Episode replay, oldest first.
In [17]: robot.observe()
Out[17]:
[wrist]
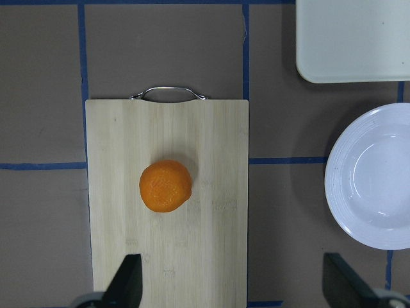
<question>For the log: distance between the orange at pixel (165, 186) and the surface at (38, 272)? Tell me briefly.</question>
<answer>The distance is about 10.8 in.</answer>
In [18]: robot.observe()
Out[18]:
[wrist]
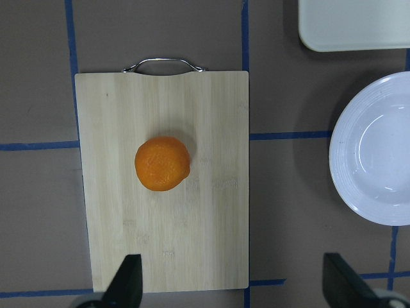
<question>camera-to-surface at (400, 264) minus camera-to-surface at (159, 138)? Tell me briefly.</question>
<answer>3.8 in farther.</answer>
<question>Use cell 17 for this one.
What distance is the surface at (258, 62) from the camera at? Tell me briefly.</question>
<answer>Its depth is about 17.6 in.</answer>
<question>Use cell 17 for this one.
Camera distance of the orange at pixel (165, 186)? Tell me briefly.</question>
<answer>Close to 15.3 in.</answer>
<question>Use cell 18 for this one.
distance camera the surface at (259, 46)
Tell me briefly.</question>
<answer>Approximately 16.5 in.</answer>
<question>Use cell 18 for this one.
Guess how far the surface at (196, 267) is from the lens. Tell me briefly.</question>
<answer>About 18.3 in from the camera.</answer>
